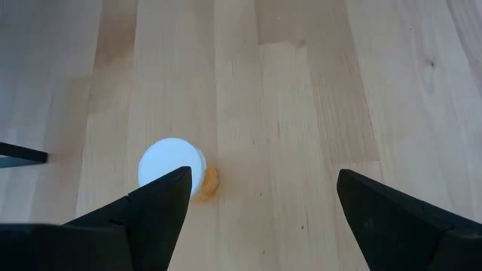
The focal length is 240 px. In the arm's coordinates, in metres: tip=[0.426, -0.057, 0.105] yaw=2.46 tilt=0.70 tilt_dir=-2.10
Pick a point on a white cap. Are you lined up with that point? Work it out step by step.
White cap: at (171, 154)
Spot straight below the gripper: (271, 201)
Gap right in the picture ≈ -0.065 m
Gap up in the picture ≈ 0.026 m
Picture right, in the arm's axes = (cos(yaw), sin(yaw)) = (cos(2.46), sin(2.46)) = (-0.777, 0.630)
Picture up, in the arm's axes = (-sin(yaw), cos(yaw)) = (-0.630, -0.777)
Move = gap right × picture right + gap up × picture up = -0.065 × (-0.777, 0.630) + 0.026 × (-0.630, -0.777) = (0.034, -0.061) m
New position = tip + move = (0.426, -0.057) + (0.034, -0.061) = (0.460, -0.118) m
Length of the move = √(0.034² + (-0.061)²) = 0.070 m
Lined up (within 0.02 m)? 0.070 ≥ 0.02, so no
